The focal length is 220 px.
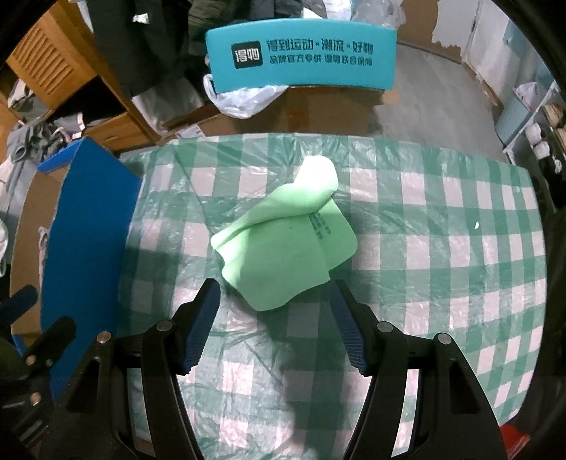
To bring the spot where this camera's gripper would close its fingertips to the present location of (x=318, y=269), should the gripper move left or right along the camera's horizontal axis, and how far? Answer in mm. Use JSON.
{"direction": "right", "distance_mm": 35}

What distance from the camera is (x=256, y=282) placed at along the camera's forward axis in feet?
0.56

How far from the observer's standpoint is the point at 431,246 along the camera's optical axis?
18.7 cm

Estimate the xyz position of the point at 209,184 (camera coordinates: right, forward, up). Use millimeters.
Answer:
(-72, 231, 49)

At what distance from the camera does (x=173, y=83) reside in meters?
0.55

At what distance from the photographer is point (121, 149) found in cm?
75.8

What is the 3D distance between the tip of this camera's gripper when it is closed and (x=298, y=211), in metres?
0.07

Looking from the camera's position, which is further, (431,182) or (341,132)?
(341,132)

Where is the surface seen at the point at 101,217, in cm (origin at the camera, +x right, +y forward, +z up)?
(-19.0, 18.6, 1.2)

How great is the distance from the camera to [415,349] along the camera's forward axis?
0.06m

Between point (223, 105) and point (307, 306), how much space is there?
378 millimetres

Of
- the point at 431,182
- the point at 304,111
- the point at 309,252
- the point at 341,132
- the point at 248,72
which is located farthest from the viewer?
the point at 341,132

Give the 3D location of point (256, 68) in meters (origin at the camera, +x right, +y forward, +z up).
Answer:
(-0.030, 0.311, 0.285)

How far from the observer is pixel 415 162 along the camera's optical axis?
198 mm

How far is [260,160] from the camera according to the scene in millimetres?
228

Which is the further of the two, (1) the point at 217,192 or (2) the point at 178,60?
(2) the point at 178,60

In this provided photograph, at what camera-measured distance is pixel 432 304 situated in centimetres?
17.2

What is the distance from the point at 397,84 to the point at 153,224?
42.73 inches

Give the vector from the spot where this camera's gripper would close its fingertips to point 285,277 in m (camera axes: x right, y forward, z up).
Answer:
(0.008, 0.038, -0.001)

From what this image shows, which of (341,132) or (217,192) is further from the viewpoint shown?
(341,132)

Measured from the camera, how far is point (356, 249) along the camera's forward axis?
0.20m

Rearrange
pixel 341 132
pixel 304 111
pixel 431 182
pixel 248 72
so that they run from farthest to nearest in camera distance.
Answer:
pixel 341 132 → pixel 304 111 → pixel 248 72 → pixel 431 182

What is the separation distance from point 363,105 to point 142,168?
448mm

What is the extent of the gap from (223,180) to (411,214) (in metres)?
0.21

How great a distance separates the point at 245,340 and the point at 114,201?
0.21m

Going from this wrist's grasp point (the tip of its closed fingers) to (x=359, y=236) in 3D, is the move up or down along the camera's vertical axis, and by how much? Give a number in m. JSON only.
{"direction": "up", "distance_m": 0.029}

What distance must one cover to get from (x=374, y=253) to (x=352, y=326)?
136 mm
